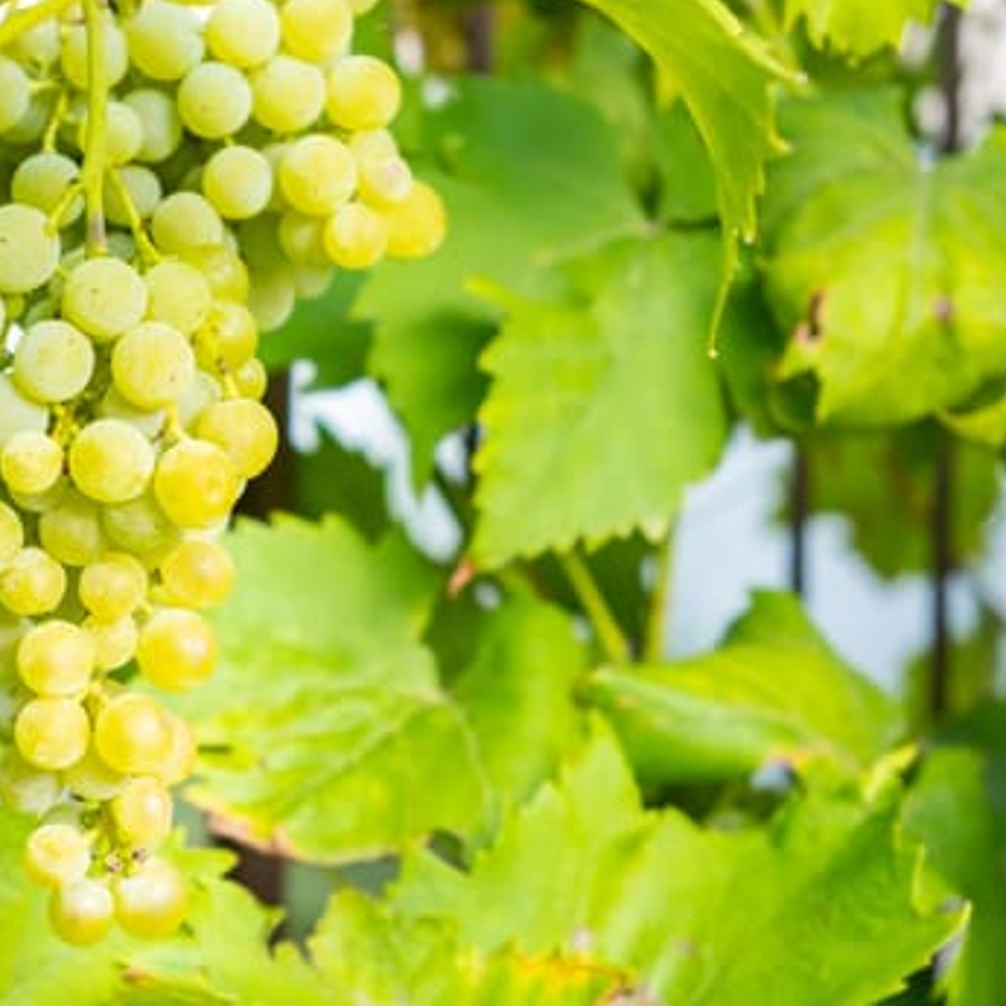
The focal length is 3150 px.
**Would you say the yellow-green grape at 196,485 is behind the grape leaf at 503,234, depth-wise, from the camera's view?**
no

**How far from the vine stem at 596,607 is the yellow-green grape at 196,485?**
about 261 millimeters

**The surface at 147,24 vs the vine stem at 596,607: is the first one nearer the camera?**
yes

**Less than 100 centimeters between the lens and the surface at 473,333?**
yes

